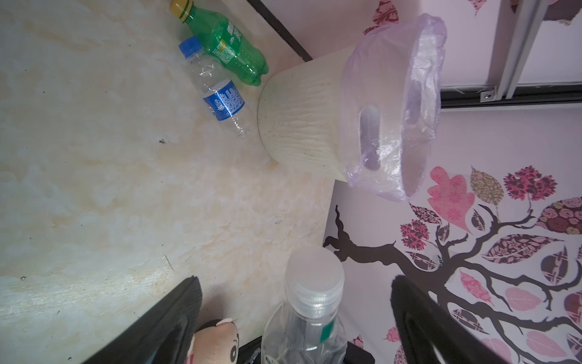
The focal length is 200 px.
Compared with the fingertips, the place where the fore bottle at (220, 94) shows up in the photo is higher.
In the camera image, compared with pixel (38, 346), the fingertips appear higher.
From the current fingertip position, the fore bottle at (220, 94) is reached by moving 11.2 cm to the left, 4.8 cm up and 28.0 cm forward.
